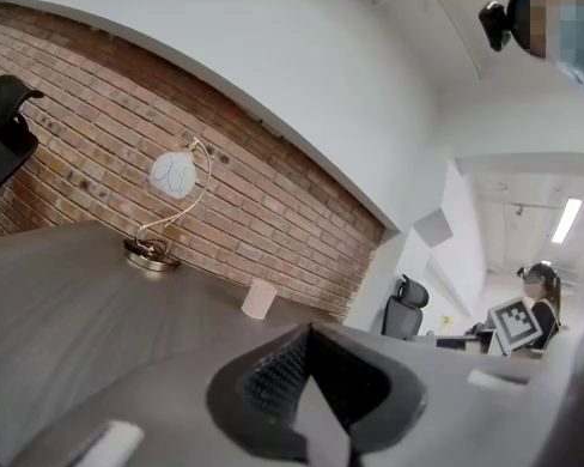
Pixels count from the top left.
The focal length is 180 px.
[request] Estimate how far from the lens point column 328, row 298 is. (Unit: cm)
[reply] Somewhere near 102.1 centimetres.
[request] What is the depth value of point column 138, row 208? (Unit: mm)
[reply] 568 millimetres, roughly.
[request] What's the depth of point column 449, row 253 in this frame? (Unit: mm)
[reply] Its depth is about 1473 millimetres.
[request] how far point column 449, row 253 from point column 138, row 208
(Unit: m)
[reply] Straight line: 2.388 metres.
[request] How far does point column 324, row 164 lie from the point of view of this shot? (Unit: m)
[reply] Roughly 0.803 metres from the viewpoint.
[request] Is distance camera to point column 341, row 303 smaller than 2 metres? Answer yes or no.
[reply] yes
